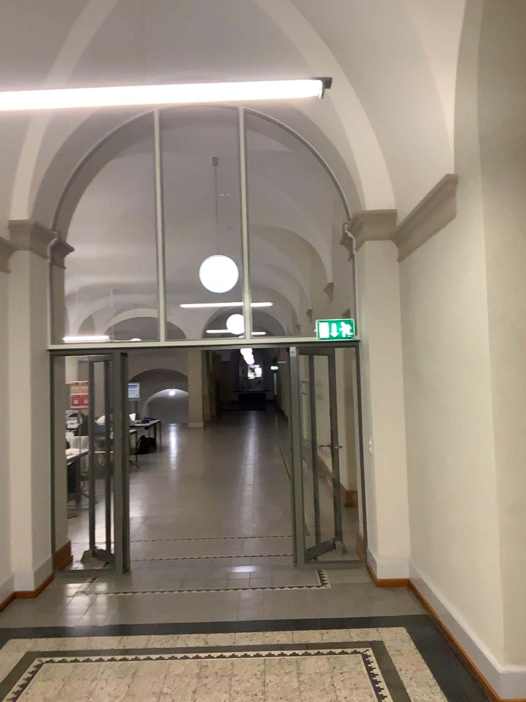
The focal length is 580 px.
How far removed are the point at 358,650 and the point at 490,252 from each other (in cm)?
264

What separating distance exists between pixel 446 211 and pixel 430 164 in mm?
401

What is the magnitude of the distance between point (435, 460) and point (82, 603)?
2.98 metres

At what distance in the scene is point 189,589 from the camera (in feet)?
15.8

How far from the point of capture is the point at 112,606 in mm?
4562

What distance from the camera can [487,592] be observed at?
3.24 m

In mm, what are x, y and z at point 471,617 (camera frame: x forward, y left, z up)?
(3516, -1266, -1653)

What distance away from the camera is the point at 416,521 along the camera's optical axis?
4.93 metres

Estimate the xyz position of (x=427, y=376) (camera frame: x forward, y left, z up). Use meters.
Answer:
(4.47, -1.27, -0.25)

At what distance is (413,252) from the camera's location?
4832mm

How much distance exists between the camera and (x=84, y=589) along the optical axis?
4.89m

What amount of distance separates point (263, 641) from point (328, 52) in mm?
4387

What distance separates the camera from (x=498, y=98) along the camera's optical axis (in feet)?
10.6

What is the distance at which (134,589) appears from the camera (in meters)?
4.85

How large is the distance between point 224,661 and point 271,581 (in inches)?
50.8

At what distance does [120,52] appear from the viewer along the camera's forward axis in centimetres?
474

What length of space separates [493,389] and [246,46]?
3380 mm

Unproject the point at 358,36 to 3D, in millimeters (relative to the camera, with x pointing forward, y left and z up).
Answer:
(4137, -690, 2187)
